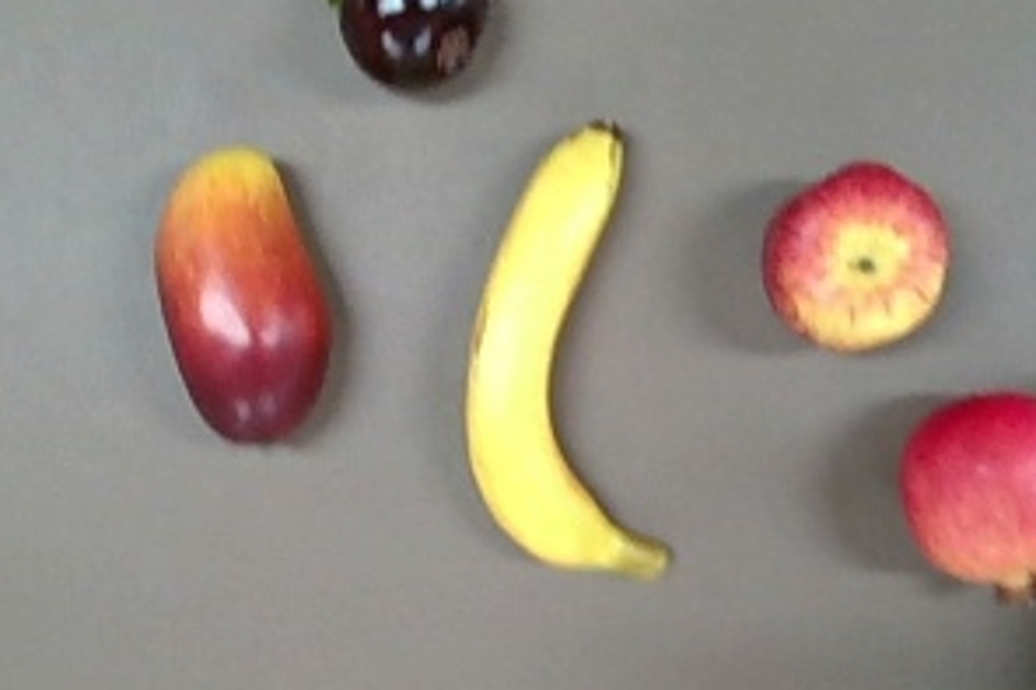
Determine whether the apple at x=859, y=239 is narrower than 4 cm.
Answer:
no
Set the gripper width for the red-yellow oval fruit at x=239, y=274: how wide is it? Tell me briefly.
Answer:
Maybe 6.4 cm.
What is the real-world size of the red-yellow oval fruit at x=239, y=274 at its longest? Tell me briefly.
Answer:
I'd say 11.5 cm.
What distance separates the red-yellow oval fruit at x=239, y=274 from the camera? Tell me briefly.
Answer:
The camera is 54.5 cm from the red-yellow oval fruit at x=239, y=274.
